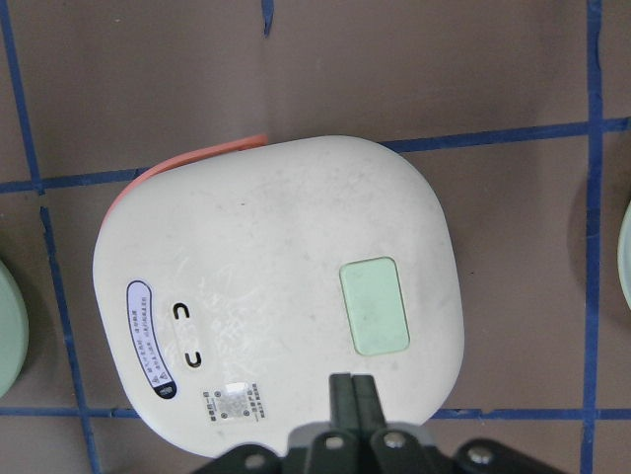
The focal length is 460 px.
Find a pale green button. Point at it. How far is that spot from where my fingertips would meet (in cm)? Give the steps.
Where the fingertips would meet: at (352, 405), depth ≈ 16.0 cm
Pale green button: at (371, 286), depth ≈ 20.4 cm
Forward = object depth - fingertip depth = 20.4 - 16.0 = 4.4 cm
Right of the fingertips ≈ 1.1 cm
Down from the fingertips ≈ -3.6 cm
Total distance = √(forward² + right² + down²) = √(4.4² + 1.1² + (-3.6)²) = 5.8 cm
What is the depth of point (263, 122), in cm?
38.4
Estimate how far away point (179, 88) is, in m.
0.390
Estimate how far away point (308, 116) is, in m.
0.377
